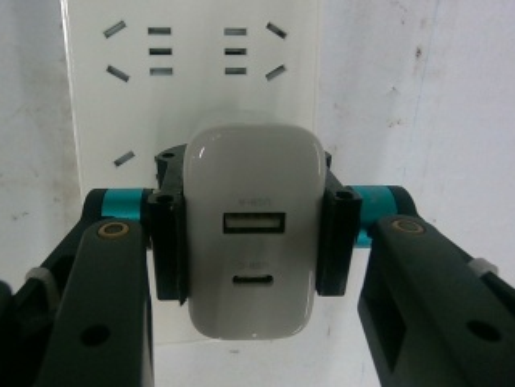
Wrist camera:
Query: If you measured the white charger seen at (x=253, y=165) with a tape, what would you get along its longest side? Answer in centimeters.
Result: 5.5 cm
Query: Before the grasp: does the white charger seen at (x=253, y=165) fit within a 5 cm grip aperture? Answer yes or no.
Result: Yes
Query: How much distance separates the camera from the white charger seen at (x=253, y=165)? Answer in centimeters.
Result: 8.0 cm
